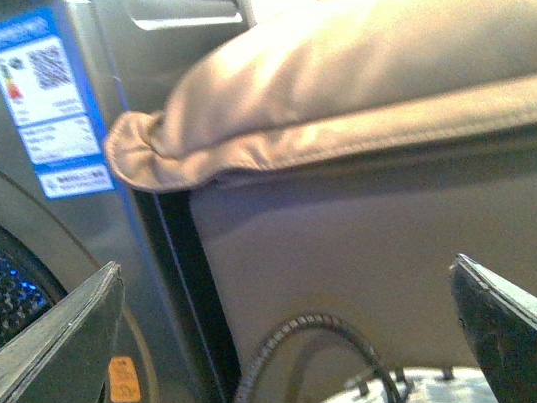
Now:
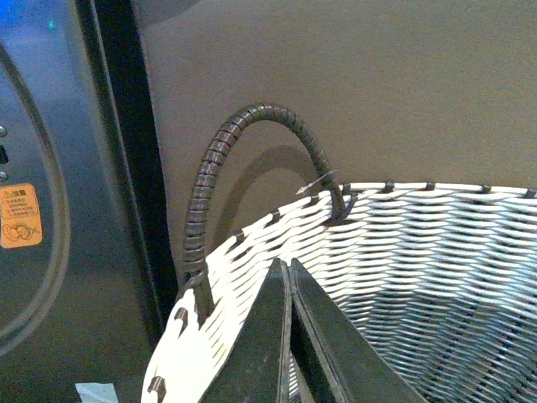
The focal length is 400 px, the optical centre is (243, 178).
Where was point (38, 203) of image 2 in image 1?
[136, 371]
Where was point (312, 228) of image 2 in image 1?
out of view
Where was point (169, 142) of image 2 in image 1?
[235, 322]
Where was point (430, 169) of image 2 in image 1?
hidden
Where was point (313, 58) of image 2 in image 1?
[348, 260]
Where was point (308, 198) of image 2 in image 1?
[357, 391]
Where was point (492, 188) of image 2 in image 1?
out of view
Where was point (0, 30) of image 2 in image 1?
[101, 256]
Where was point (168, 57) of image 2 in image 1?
[225, 261]
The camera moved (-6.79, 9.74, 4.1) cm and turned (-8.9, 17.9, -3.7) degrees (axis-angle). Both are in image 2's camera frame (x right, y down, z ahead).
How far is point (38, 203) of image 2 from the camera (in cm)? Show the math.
Same point in image 1: (136, 371)
Lens distortion: small
Without the rotation = (136, 371) rotated by (8.9, -17.9, 3.7) degrees = (-15, 309)
Shift in y = 309 - 203 = 106 px
Pixels from centre = 309 - 178 = 131 px
Depth = (focal length * move down - pixels from centre * move ahead) / shift = (400 * 9.74 - 131 * 4.1) / 106 = (3896 - 537.1) / 106 = 3358.9 / 106 = 31.7 cm
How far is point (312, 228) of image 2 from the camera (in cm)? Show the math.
Same point in image 1: out of view, so can't triangulate
Estimated depth: about 30.0 cm
